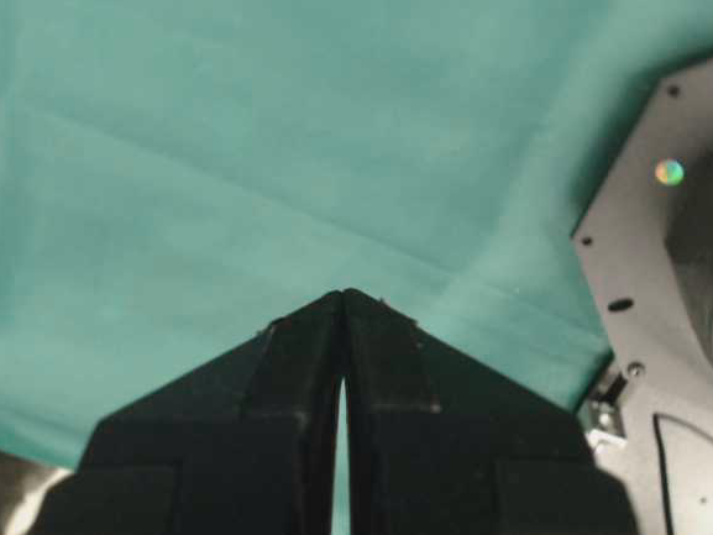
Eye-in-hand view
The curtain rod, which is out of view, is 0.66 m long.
### Find the depth of the point located at (660, 289). Report lengths in cm. Answer in JSON.
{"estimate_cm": 38.8}

### Of pixel (644, 119) and pixel (53, 522), which one is farther from the camera? Answer in JSON.
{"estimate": "pixel (644, 119)"}

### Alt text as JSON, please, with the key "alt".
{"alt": "Black gripper fingers over a creased teal cloth, with a grey metal plate at the right"}

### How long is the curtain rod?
0.66 m

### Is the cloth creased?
Yes, a long crease runs diagonally across it.

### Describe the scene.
A creased teal cloth fills most of the view, with black gripper fingers reaching in from the bottom. At the right is a grey metal plate with holes, a small shiny round sticker and a dark part on top. A bit of a brownish and pale surface shows at the lower left.

